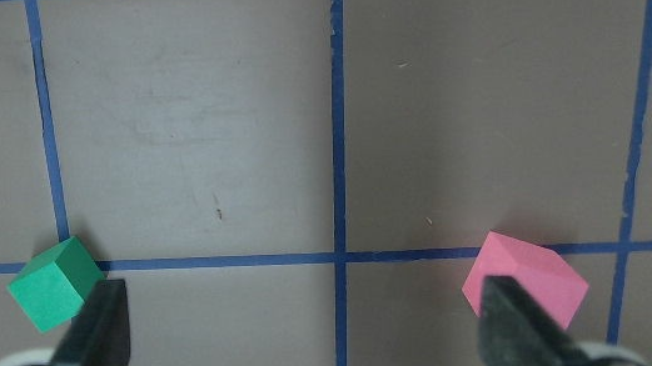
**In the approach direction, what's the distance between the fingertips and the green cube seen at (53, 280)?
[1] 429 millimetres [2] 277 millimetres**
[2]

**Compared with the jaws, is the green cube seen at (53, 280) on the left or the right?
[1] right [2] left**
[2]

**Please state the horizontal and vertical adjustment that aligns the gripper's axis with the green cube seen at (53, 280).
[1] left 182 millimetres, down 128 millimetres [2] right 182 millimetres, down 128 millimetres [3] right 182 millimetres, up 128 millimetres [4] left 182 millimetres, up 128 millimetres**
[1]

